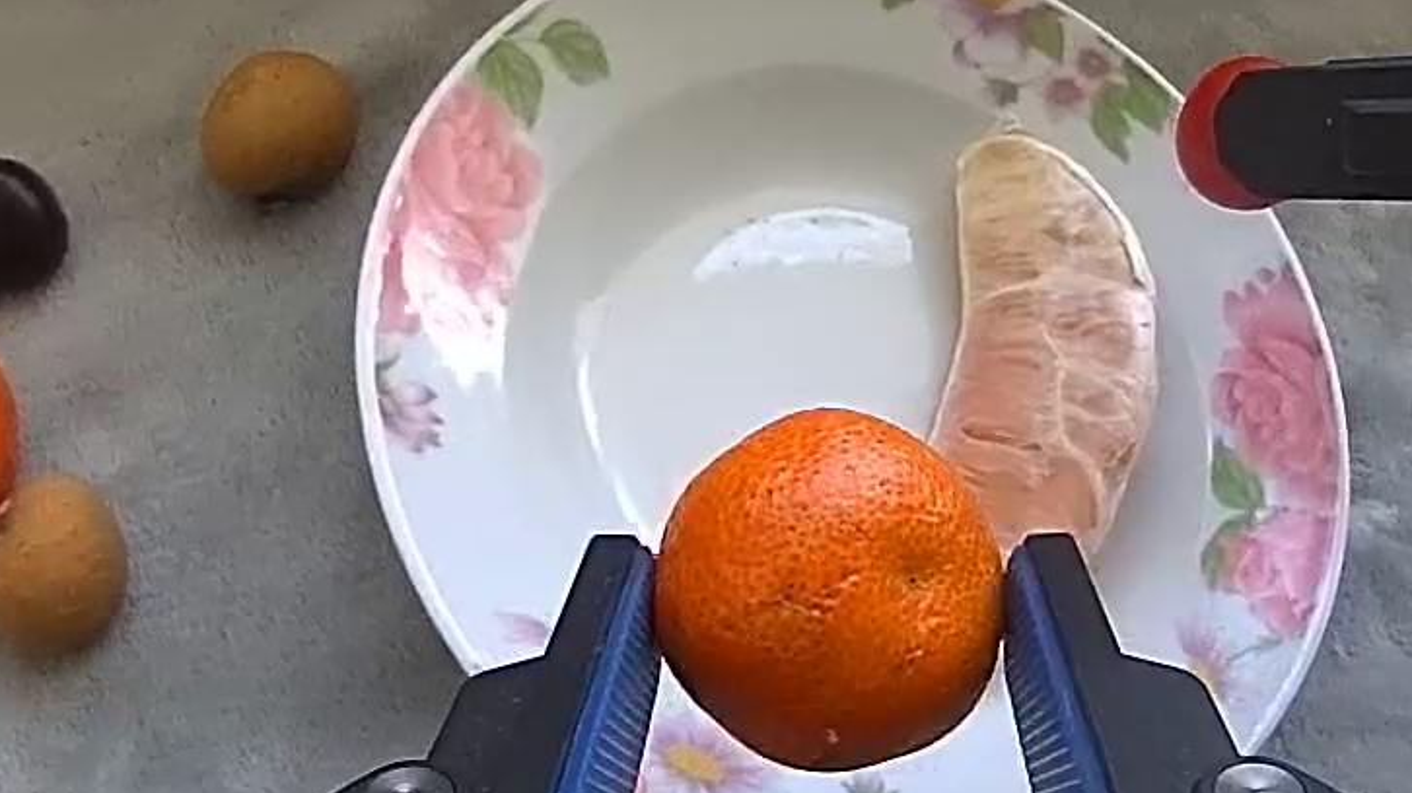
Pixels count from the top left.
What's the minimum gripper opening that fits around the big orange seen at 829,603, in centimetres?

3.3

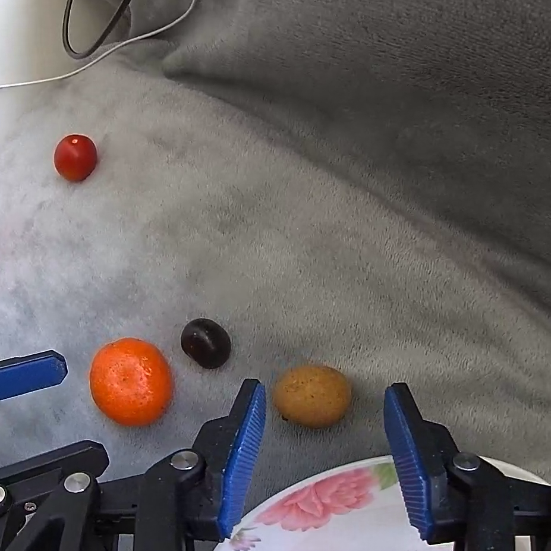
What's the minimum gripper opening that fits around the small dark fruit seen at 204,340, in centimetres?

2.4

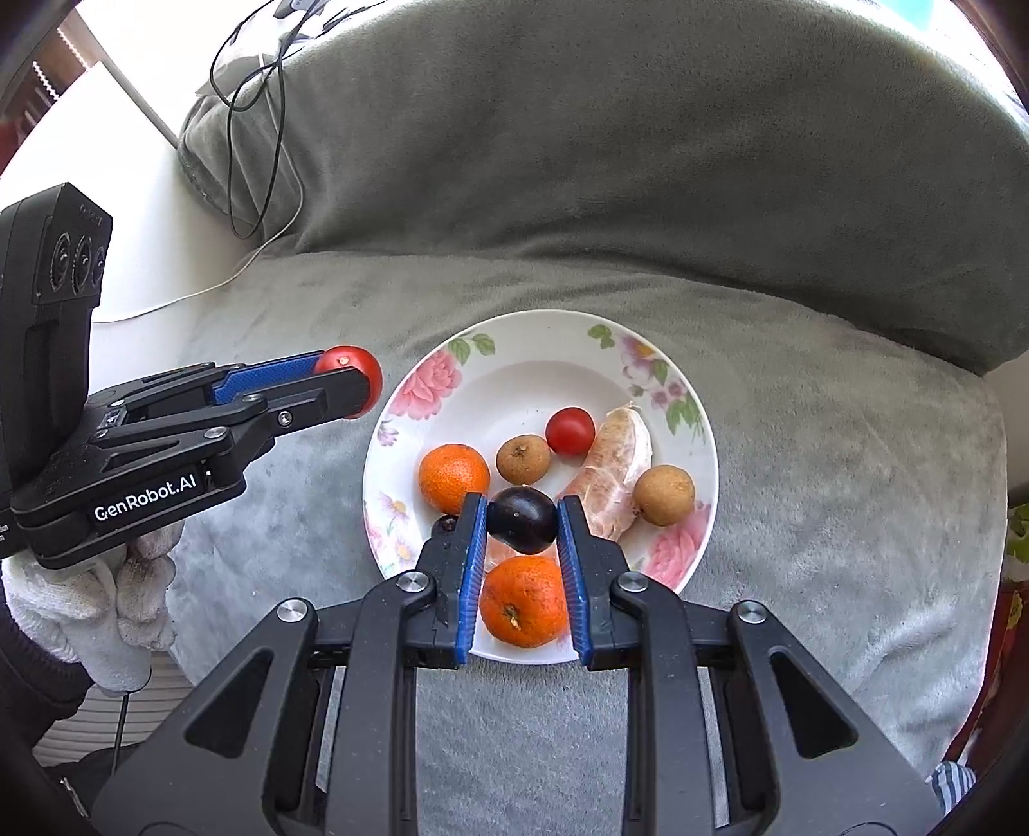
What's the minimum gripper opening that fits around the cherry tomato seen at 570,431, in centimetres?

2.5

